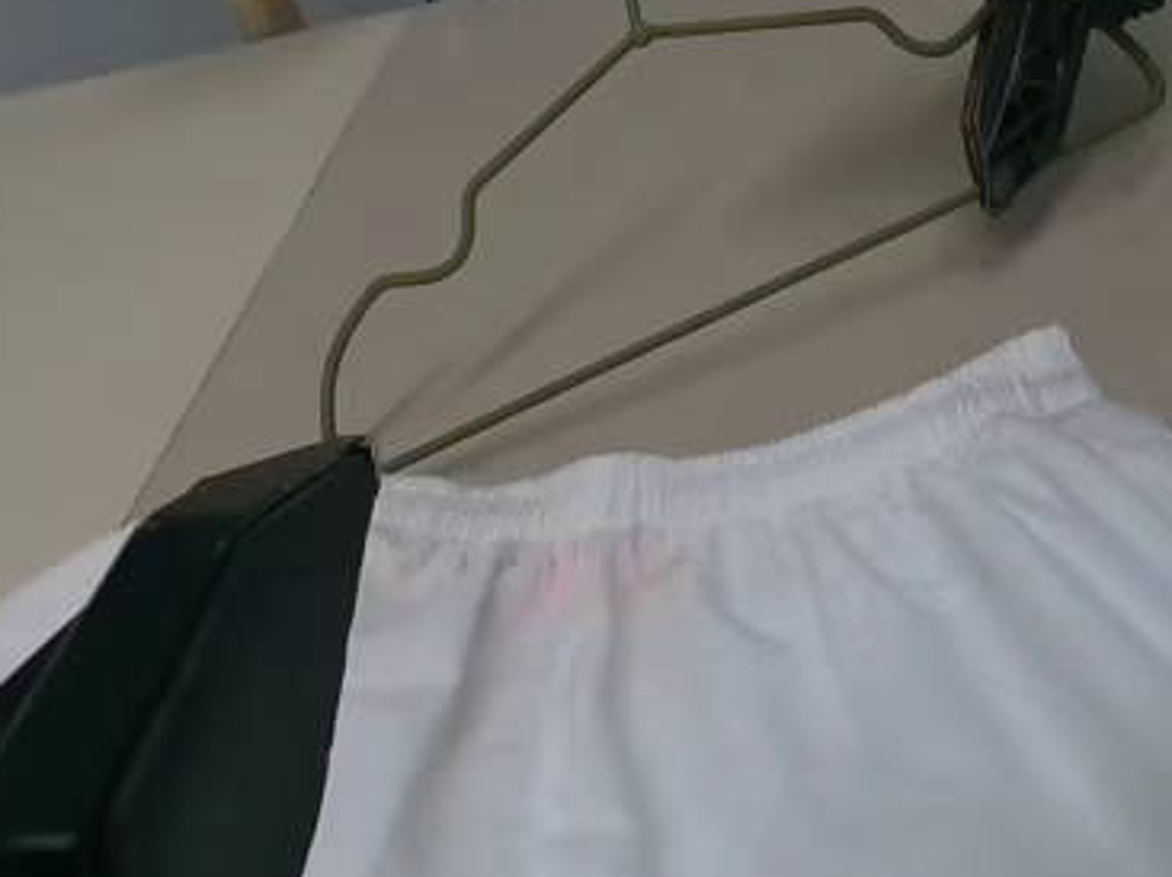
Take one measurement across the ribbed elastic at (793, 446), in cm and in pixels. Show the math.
Actual size ≈ 17.5 cm
Opposite edges: (414, 533), (1086, 380)
Size in the image = sqrt((1086 - 414)^2 + (533 - 380)^2) = 689 px
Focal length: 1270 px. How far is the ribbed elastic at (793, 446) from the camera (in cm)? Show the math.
Depth = focal length * actual size / size in the image = 1270 * 17.5 / 689 = 32.3 cm
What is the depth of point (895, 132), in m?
0.47
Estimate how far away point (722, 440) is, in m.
0.36
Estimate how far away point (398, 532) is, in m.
0.33
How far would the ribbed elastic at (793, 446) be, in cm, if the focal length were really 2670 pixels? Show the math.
Depth = focal length * actual size / size in the image = 2670 * 17.5 / 689 = 67.8 cm
